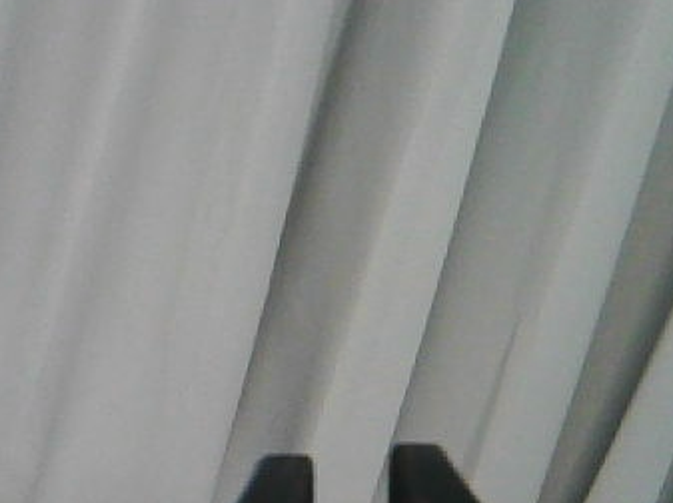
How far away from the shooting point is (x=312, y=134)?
0.637 meters

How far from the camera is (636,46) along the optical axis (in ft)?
1.943

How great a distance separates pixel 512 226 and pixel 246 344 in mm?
191

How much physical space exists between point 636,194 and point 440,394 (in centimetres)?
18.7

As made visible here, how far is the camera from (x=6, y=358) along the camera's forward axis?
65.7 centimetres

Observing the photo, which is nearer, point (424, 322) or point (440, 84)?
point (440, 84)

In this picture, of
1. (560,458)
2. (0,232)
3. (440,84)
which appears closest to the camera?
(440,84)

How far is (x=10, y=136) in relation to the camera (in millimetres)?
608

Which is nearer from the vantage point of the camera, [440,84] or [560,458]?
[440,84]

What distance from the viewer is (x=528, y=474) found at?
67.3cm

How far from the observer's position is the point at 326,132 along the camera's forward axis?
2.103ft

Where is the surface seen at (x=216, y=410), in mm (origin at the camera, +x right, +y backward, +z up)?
(-79, -646, -105)

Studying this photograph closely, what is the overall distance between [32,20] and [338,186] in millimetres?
208

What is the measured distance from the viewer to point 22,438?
667mm

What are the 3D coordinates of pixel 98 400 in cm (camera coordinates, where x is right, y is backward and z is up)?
(-15.4, -64.0, -9.7)

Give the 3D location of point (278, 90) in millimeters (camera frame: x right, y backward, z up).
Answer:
(-35, -594, 97)

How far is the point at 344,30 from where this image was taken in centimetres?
61.8

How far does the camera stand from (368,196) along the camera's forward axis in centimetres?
61.5

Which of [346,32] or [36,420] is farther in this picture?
[36,420]

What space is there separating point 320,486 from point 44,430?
18.7 cm

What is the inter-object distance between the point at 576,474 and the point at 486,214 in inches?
8.14

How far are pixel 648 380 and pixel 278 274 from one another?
261 mm

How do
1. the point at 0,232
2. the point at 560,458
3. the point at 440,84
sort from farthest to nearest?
the point at 560,458 → the point at 0,232 → the point at 440,84
